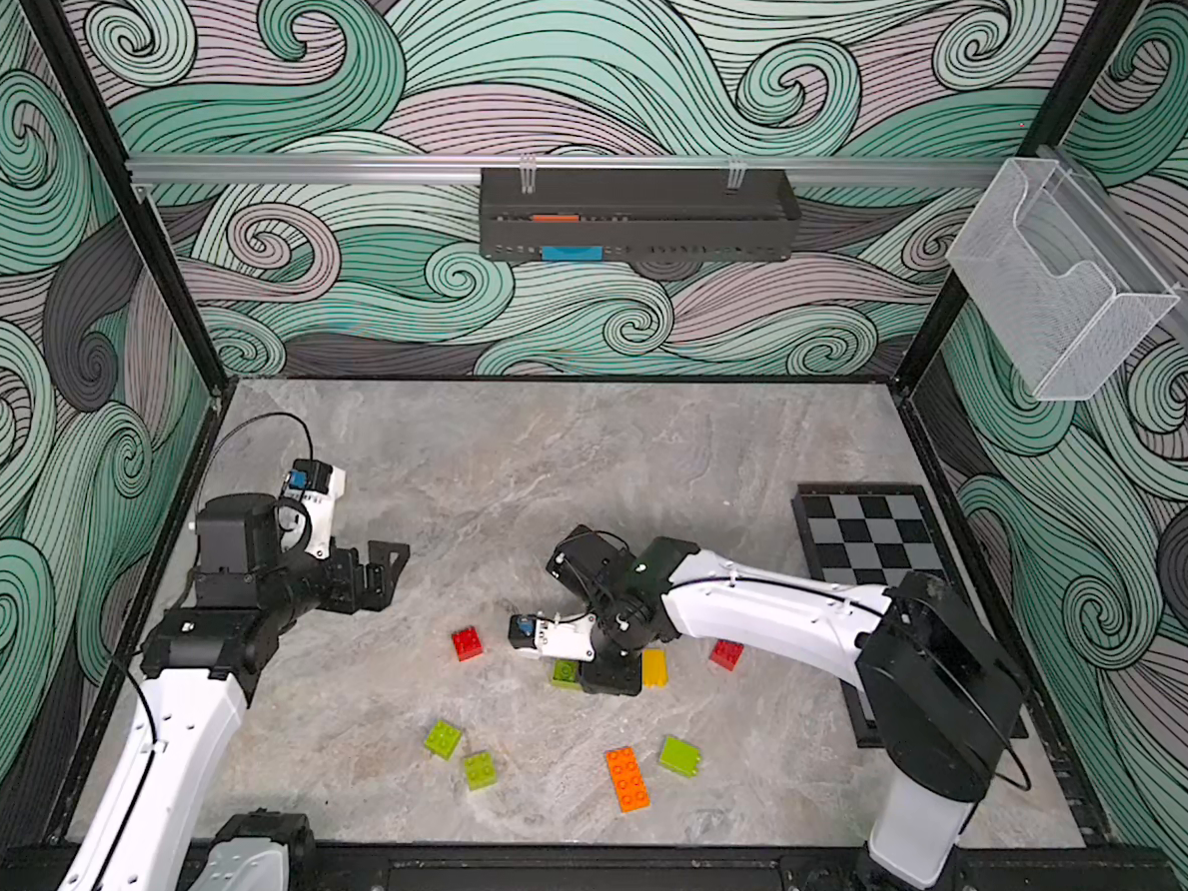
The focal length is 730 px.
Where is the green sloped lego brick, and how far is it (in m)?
(676, 754), 0.835 m
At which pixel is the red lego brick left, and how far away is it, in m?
(467, 643), 0.911 m
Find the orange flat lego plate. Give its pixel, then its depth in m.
(630, 787), 0.812 m
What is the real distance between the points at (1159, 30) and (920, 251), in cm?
35.6
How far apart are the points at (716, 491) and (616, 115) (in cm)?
54.7
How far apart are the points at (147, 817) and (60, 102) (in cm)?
83.7
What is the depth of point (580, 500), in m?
1.08
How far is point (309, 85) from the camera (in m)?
0.91
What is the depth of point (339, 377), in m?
1.26
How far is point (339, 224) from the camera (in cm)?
105.5
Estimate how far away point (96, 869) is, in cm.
41.8
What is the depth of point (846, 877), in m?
0.75
